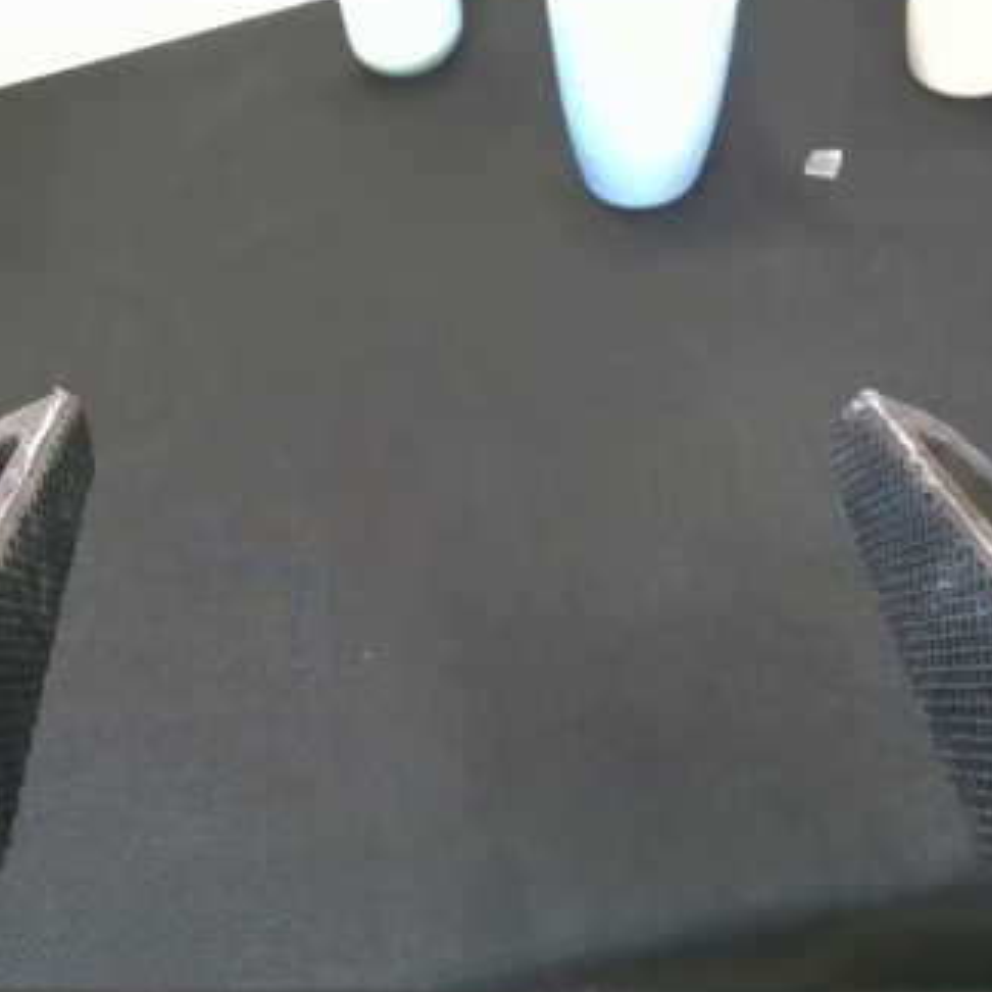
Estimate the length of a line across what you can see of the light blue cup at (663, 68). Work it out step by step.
Physical size: about 7.0 cm
Endpoints: (555, 68), (727, 68)
Size in pixels = 727 - 555 = 172 px
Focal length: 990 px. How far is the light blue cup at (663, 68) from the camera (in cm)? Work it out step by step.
Distance from the camera = focal length * physical size / size in pixels = 990 * 7.0 / 172 = 40.3 cm
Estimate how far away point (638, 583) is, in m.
0.338
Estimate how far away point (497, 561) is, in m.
0.356
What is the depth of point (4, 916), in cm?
31.3
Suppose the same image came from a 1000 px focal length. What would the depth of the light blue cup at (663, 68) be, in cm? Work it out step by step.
Distance from the camera = focal length * physical size / size in pixels = 1000 * 7.0 / 172 = 40.7 cm
